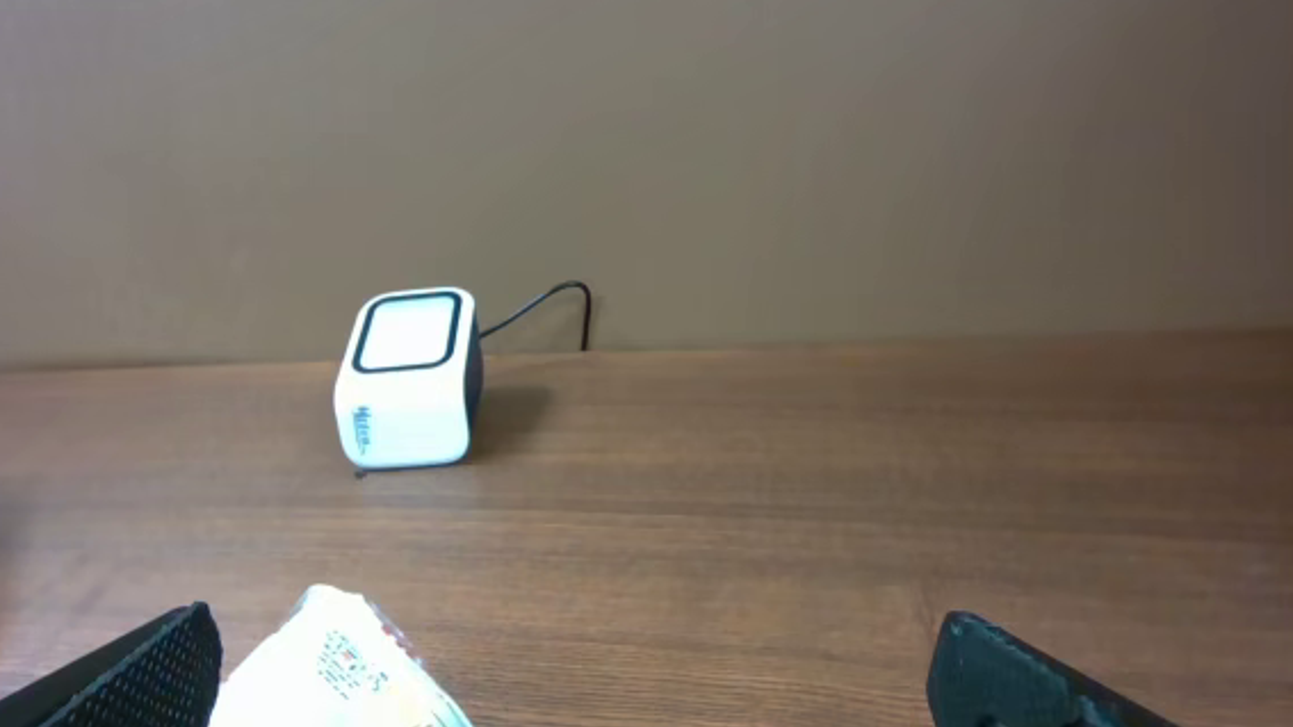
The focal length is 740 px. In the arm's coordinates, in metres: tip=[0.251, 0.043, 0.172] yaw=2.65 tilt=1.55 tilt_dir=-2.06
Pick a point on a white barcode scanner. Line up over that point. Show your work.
White barcode scanner: pixel (411, 372)
Going straight down, the gripper lands: below the picture
Offset right in the picture ≈ -0.124 m
Offset up in the picture ≈ 0.374 m
Picture right, in the arm's axes = (cos(yaw), sin(yaw)) = (cos(2.65), sin(2.65)) = (-0.882, 0.472)
Picture up, in the arm's axes = (-sin(yaw), cos(yaw)) = (-0.472, -0.882)
Move = offset right × picture right + offset up × picture up = -0.124 × (-0.882, 0.472) + 0.374 × (-0.472, -0.882) = (-0.067, -0.388) m
Goal = tip + move = (0.251, 0.043) + (-0.067, -0.388) = (0.184, -0.345) m
Distance to move = √((-0.067)² + (-0.388)²) = 0.394 m
Lined up before the move (within 0.02 m)? 0.394 ≥ 0.02, so no
